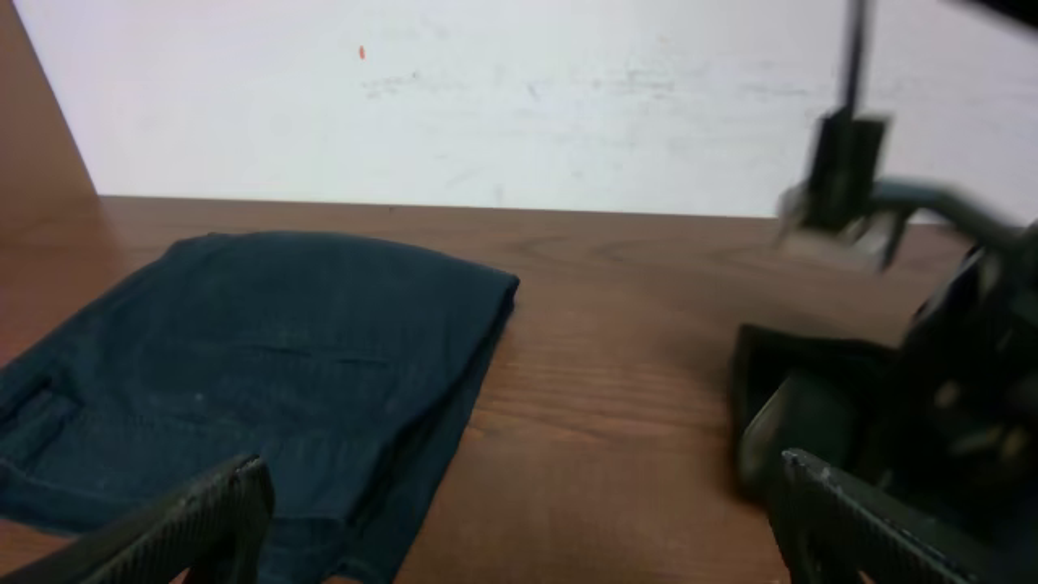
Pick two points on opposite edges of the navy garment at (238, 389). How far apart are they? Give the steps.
Real size: about 24.6 cm
Edge pixels: (41, 342), (457, 443)
Apparent size = sqrt((457 - 41)^2 + (443 - 342)^2) = 428 px
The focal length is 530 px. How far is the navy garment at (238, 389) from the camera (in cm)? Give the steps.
Distance from the camera = focal length * real size / apparent size = 530 * 24.6 / 428 = 30.5 cm
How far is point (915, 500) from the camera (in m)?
0.195
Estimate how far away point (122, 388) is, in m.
0.286
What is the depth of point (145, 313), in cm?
32.8
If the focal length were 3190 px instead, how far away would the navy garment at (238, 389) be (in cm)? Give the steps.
Distance from the camera = focal length * real size / apparent size = 3190 * 24.6 / 428 = 183.4 cm
